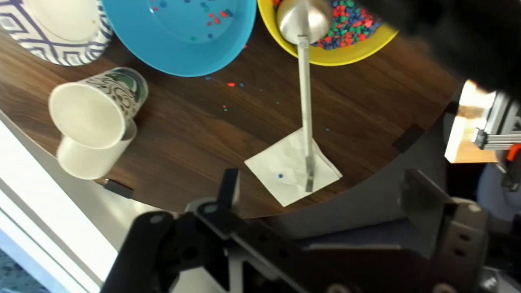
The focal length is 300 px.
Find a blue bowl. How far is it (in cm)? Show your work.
Position in the image: (185, 35)
Edges: (119, 38), (248, 38)
Apparent span = 248 - 119 = 129 px
Physical span ~ 15.9 cm
Distance from the camera = focal length * physical span / apparent span = 300 * 15.9 / 129 = 37.0 cm
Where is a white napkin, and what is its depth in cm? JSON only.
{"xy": [279, 160], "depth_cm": 50.9}
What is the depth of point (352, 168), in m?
0.512
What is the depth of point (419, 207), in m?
0.141
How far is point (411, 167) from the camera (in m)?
1.241
